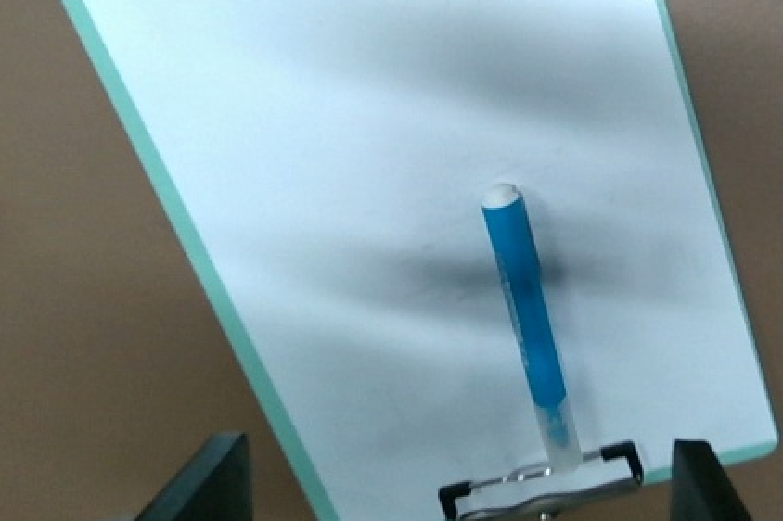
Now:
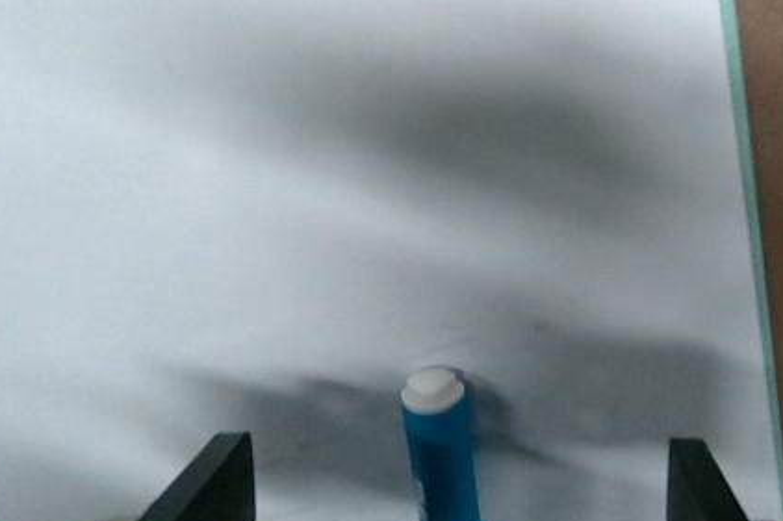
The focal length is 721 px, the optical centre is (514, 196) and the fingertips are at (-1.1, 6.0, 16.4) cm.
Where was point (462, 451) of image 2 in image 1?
[524, 231]
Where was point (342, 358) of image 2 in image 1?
[440, 187]
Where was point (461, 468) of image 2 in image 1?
[525, 241]
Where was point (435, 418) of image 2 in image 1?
[503, 210]
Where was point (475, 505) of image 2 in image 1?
[538, 266]
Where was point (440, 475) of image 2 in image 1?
[512, 246]
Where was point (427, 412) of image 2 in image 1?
[498, 207]
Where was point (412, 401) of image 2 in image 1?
[488, 202]
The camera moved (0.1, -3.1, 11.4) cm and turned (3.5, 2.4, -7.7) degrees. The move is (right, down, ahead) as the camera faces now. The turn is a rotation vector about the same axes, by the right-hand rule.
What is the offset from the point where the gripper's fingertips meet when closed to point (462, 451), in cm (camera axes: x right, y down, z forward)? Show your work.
In image 1: (524, 231)
Lens distortion: small
Without the rotation = (524, 231) rotated by (-3.5, -2.4, 7.7) degrees = (486, 274)
Parallax in y = 274 - 451 = -177 px
Pixels from centre = 274 - 196 = 78 px
Depth = (focal length × move down - pixels from centre × move ahead) / parallax = (721 × (-3.1) - 78 × 11.4) / (-177) = (-2235.1 - 889.2) / (-177) = -3124.3 / (-177) = 17.7 cm
Right of the camera = (x - centre x) × depth / focal length = (462 - 514) × 17.7 / 721 = -1.3 cm
Down from the camera = (y - centre y) × depth / focal length = (451 - 196) × 17.7 / 721 = 6.3 cm
From the fingertips = (right, down, depth) - fingertips = (-1.3, 6.3, 17.7) - (-1.1, 6.0, 16.4) = (-0.2, 0.3, 1.3) cm
Between the fingers? maybe
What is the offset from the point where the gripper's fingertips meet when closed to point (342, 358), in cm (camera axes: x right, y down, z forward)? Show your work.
In image 1: (440, 187)
Lens distortion: small
Without the rotation = (440, 187) rotated by (-3.5, -2.4, 7.7) degrees = (408, 219)
Parallax in y = 219 - 358 = -139 px
Pixels from centre = 219 - 196 = 23 px
Depth = (focal length × move down - pixels from centre × move ahead) / parallax = (721 × (-3.1) - 23 × 11.4) / (-139) = (-2235.1 - 262.2) / (-139) = -2497.3 / (-139) = 18.0 cm
Right of the camera = (x - centre x) × depth / focal length = (342 - 514) × 18.0 / 721 = -4.3 cm
Down from the camera = (y - centre y) × depth / focal length = (358 - 196) × 18.0 / 721 = 4.0 cm
From the fingertips = (right, down, depth) - fingertips = (-4.3, 4.0, 18.0) - (-1.1, 6.0, 16.4) = (-3.2, -2.0, 1.6) cm
Between the fingers? no
